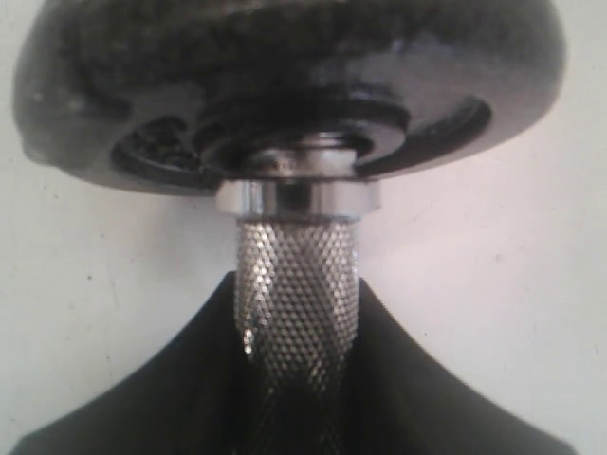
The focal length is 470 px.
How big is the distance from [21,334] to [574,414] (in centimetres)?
22.3

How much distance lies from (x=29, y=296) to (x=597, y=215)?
0.232m

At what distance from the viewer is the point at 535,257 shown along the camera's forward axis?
206 mm

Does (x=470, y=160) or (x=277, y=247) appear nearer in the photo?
(x=277, y=247)

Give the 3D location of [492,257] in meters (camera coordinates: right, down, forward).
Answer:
(0.080, 0.021, 0.198)

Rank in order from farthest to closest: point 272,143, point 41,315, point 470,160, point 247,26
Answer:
point 470,160 → point 41,315 → point 272,143 → point 247,26

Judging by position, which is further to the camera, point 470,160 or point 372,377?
point 470,160

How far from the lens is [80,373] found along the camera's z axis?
0.448 feet

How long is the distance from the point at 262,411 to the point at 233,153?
0.145ft

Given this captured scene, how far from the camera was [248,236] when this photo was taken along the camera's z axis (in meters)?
0.082

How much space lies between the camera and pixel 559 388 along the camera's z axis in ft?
0.685

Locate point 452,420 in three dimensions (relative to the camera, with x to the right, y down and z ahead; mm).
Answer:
(21, 29, 64)

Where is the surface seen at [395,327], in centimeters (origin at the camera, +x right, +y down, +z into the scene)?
(1.8, 2.4, 9.3)

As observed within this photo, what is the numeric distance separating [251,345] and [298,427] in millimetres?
15

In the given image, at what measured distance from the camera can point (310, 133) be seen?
7.4 centimetres

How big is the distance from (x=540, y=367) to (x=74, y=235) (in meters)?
0.193

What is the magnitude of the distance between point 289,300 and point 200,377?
0.019 metres

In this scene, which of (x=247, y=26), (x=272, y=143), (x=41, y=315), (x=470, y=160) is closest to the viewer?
(x=247, y=26)

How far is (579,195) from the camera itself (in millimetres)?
217

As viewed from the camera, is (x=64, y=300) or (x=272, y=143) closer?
(x=272, y=143)

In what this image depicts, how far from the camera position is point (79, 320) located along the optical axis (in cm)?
13.7

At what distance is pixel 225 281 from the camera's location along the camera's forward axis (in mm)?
109

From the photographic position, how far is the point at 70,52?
0.198 ft
